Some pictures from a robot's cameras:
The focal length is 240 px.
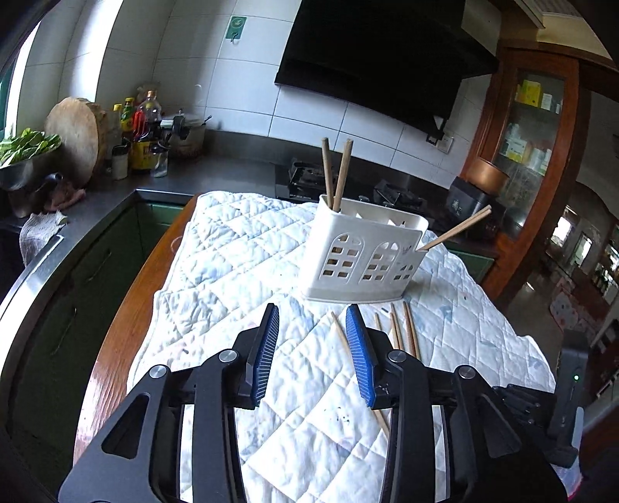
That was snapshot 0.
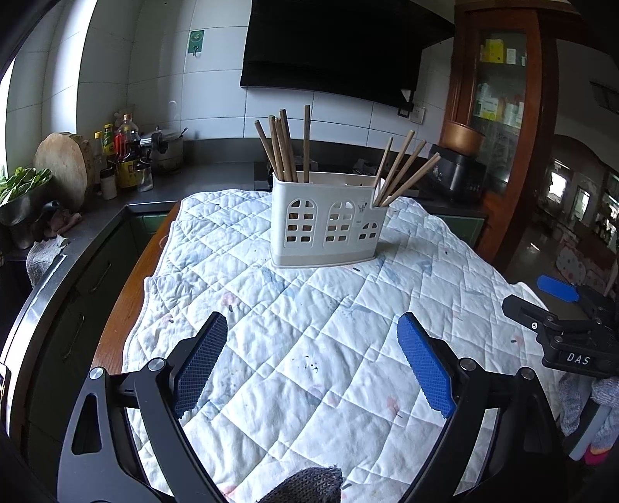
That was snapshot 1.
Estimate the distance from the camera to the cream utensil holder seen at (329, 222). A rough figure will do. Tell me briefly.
361 millimetres or so.

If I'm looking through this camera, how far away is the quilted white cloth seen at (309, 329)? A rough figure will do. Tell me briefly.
It's about 289 millimetres away.

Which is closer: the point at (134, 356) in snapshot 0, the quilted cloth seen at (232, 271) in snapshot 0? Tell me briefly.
The nearer one is the point at (134, 356) in snapshot 0.

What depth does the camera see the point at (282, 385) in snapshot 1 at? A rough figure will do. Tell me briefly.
About 218 millimetres from the camera.

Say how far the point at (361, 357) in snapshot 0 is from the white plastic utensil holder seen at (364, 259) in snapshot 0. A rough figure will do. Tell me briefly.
Around 248 millimetres.

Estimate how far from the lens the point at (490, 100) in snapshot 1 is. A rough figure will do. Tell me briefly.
I'd estimate 858 millimetres.

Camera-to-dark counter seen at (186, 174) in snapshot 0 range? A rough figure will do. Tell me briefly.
Looks like 710 millimetres.

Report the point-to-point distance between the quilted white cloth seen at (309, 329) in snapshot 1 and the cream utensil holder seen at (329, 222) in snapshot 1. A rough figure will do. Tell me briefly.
Somewhere around 161 millimetres.

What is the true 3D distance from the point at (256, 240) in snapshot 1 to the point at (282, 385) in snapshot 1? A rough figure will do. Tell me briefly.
Roughly 295 millimetres in a straight line.

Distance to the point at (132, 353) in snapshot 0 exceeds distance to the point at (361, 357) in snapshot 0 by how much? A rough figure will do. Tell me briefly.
The gap is 114 millimetres.

